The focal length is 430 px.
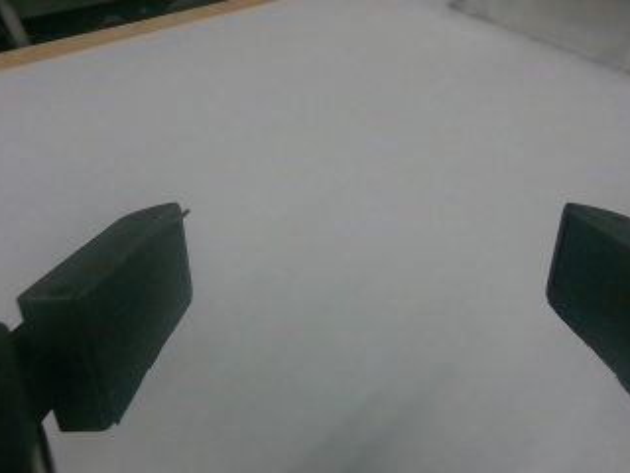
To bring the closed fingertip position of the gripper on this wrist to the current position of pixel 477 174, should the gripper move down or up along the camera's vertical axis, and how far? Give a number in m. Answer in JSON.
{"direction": "up", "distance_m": 0.031}

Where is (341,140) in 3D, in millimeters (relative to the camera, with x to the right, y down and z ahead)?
(17, -58, 259)

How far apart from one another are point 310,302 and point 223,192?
8.2 centimetres

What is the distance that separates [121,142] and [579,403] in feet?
0.85

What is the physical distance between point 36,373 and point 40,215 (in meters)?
0.17

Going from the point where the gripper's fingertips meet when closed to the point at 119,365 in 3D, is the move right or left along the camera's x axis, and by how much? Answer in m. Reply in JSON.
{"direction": "left", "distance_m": 0.044}

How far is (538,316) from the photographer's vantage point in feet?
0.58

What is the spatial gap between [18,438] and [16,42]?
5.485 ft

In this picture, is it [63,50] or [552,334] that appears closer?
[552,334]

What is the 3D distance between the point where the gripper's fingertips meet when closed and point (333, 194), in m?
0.12

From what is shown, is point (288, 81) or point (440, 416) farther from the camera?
point (288, 81)

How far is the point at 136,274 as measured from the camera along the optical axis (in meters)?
0.08

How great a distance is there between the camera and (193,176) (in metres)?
0.23

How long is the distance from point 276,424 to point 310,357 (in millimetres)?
27

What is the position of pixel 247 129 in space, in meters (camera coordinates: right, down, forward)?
(-0.041, -0.066, 0.266)

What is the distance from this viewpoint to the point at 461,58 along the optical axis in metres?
0.35

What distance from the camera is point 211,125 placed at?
267 mm

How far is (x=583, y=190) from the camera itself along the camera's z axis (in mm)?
235

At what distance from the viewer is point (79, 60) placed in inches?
12.51

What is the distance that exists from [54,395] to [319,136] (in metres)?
0.22

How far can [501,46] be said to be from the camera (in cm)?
36.6

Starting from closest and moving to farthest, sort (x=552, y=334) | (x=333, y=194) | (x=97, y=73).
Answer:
(x=552, y=334)
(x=333, y=194)
(x=97, y=73)

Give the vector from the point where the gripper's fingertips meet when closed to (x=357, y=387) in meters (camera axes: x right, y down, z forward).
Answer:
(0.004, 0.059, 0.047)

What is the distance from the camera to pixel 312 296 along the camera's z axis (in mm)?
181

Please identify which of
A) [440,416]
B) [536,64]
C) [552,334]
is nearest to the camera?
[440,416]

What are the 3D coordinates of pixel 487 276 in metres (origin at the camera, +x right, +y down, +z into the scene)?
(0.079, 0.018, 0.190)

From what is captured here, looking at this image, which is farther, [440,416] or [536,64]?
[536,64]
